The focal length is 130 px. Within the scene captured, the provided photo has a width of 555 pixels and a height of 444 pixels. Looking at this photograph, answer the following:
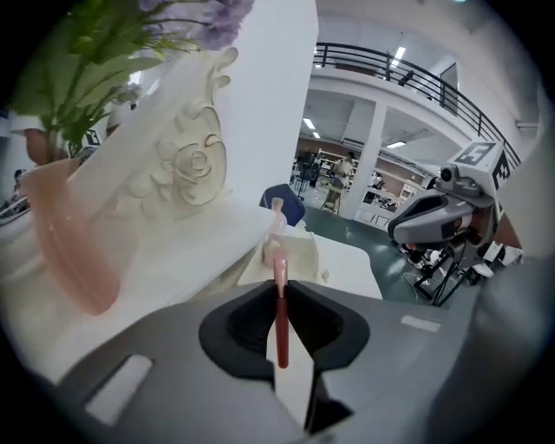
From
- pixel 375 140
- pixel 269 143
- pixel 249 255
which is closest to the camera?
pixel 249 255

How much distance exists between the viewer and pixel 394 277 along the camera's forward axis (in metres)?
1.27

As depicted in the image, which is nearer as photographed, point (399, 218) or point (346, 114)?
point (399, 218)

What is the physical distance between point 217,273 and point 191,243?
0.215ft

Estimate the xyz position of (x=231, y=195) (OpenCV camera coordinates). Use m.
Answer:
(-0.115, -0.063, 0.313)

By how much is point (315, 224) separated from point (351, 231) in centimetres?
69.0

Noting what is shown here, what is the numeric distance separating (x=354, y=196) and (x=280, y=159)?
2233 mm

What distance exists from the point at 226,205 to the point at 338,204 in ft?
10.62

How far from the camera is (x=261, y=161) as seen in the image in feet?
1.54

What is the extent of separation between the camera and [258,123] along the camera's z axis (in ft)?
1.17

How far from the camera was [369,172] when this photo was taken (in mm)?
1997

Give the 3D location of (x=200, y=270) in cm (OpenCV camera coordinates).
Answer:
(-9.0, 5.8, 13.4)

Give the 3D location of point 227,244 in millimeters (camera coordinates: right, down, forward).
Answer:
(-75, 34, 185)

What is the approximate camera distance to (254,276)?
0.21m

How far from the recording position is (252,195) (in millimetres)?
496

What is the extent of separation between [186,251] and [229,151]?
0.850ft

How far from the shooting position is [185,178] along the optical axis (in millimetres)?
169

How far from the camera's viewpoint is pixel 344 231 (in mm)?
2149

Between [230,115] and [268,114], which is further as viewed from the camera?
[268,114]

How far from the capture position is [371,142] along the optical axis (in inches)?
69.35

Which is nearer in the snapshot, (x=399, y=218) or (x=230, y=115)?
(x=399, y=218)

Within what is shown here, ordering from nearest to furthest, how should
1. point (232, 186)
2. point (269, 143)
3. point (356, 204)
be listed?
point (232, 186), point (269, 143), point (356, 204)

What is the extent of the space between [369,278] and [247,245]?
12.13 inches
